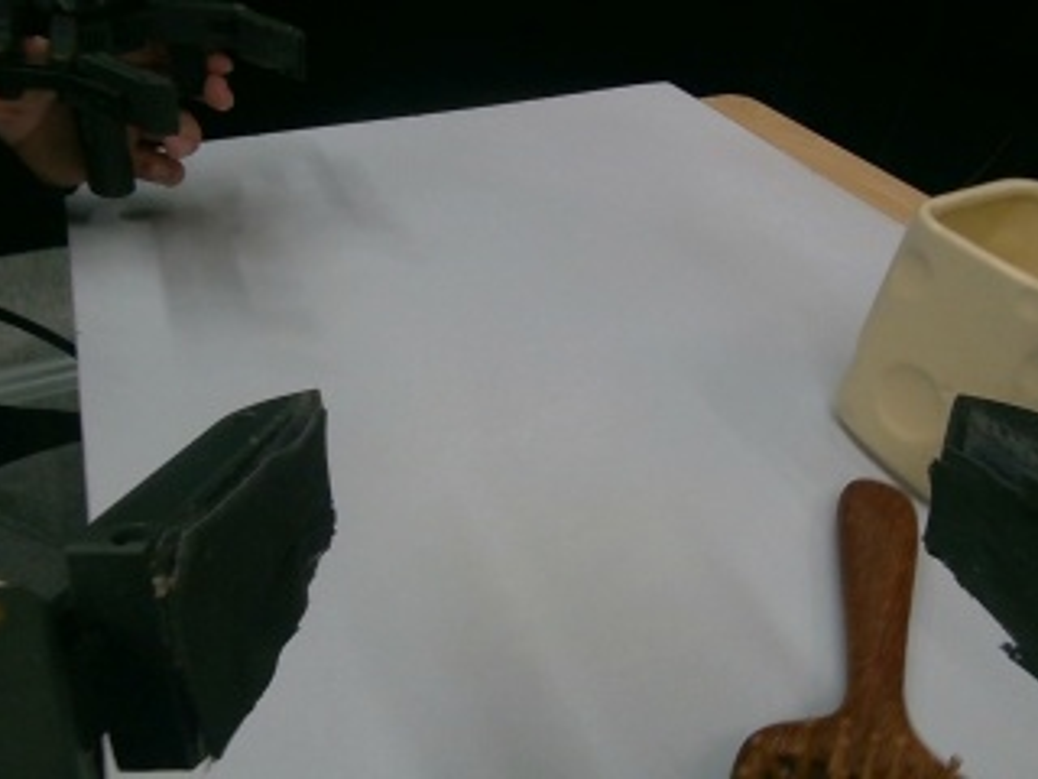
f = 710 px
gripper aperture needed for the handle at (874, 514)? In mm, please.

About 22 millimeters.

So how far is the handle at (874, 514) from the cup at (1036, 293)? In mm, please.

Just about 97 millimeters.

Tell me the distance between the camera and the cup. In mm, please.

228 millimeters or so.

How far into the scene is the handle at (874, 514), counting from the camera? In mm, please.

About 272 millimeters.

